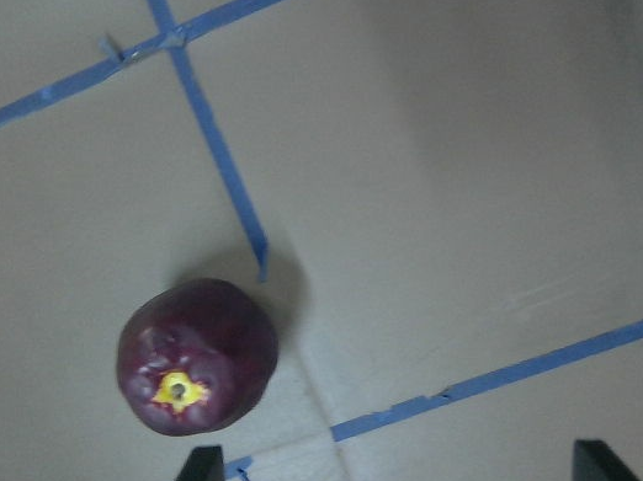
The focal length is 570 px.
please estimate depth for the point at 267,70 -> approximately 303 millimetres
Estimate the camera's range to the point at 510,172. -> approximately 295 millimetres
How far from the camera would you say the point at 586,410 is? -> approximately 309 millimetres
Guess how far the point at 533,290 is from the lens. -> approximately 303 millimetres
